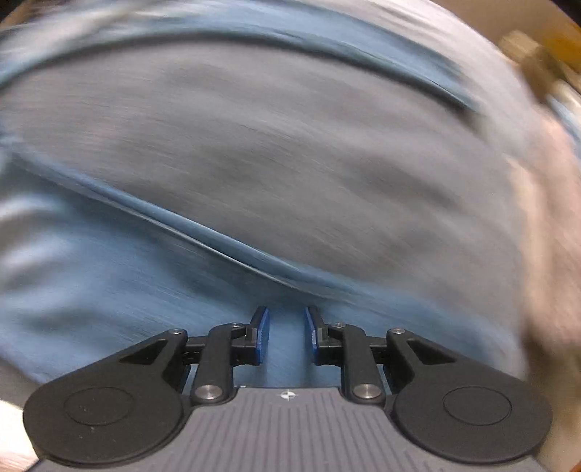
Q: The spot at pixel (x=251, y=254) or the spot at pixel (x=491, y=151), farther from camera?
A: the spot at pixel (x=491, y=151)
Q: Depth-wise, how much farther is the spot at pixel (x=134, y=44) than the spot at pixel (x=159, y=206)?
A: approx. 1.3 inches
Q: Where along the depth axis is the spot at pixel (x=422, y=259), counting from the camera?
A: approx. 7.6 inches
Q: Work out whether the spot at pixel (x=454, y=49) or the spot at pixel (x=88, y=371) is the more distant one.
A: the spot at pixel (x=454, y=49)
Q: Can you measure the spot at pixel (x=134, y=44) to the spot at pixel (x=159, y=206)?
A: approx. 8.5 inches
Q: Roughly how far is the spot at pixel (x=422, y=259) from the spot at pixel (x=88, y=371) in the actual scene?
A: approx. 8.4 inches
